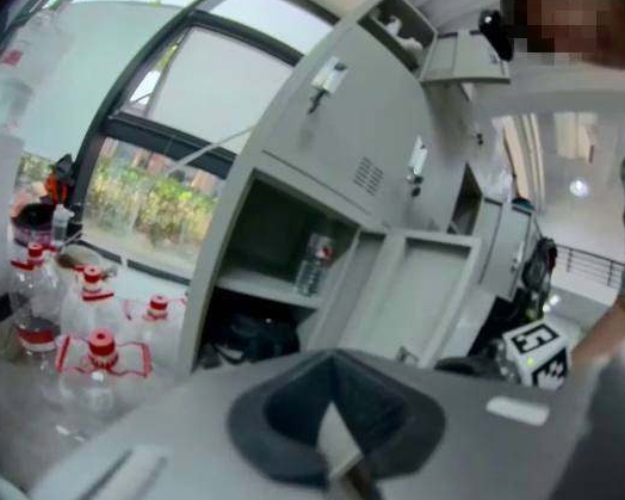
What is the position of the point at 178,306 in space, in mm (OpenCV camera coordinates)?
(-503, 200, 573)

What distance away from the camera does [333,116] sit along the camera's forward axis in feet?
0.995

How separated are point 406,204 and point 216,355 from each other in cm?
58.7

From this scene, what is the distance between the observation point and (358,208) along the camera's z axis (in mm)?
363

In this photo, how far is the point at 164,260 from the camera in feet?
2.801

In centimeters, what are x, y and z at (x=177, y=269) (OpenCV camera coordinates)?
(-74.6, 9.5, 87.0)

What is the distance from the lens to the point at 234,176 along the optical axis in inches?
10.54

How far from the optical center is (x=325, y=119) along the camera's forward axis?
0.300 meters

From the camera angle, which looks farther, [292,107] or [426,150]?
[426,150]

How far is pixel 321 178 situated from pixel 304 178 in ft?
0.107

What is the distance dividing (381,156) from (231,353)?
1.932 feet

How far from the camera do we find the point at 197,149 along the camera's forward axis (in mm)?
775

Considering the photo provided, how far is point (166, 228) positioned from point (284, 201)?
0.692 meters

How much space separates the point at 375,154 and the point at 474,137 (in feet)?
1.987

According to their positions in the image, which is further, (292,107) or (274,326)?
(274,326)

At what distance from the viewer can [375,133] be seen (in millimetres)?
343

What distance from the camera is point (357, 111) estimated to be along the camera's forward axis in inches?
12.51

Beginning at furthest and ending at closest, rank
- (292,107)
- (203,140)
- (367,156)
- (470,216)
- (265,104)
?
(265,104) > (203,140) > (470,216) > (367,156) > (292,107)

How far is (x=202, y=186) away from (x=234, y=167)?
782 millimetres

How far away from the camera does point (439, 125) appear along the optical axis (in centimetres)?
41.6

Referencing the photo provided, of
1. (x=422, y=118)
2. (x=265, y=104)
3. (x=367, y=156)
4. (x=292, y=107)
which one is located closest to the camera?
(x=292, y=107)

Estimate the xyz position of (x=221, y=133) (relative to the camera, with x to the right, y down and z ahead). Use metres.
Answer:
(-0.507, -0.643, 0.854)

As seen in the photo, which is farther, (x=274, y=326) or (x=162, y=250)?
(x=162, y=250)
